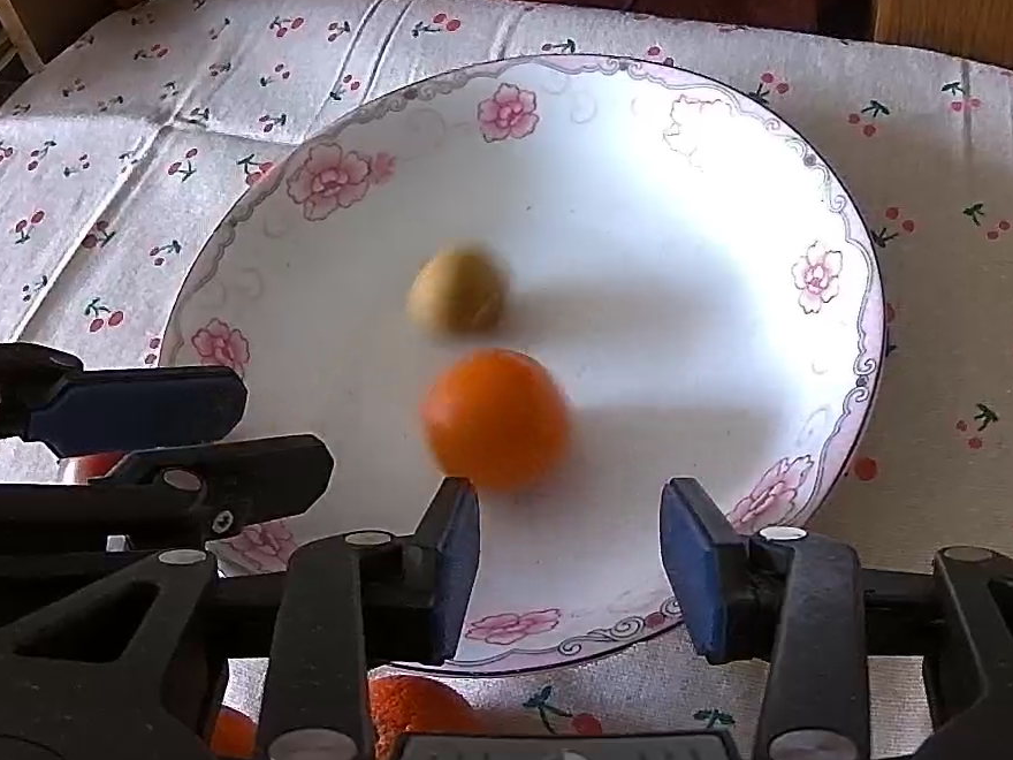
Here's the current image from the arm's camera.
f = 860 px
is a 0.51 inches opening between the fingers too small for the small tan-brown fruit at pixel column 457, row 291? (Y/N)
Y

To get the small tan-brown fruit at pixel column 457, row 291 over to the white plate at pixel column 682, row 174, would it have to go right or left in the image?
Right

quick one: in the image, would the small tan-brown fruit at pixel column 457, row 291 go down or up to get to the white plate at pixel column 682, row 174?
Up

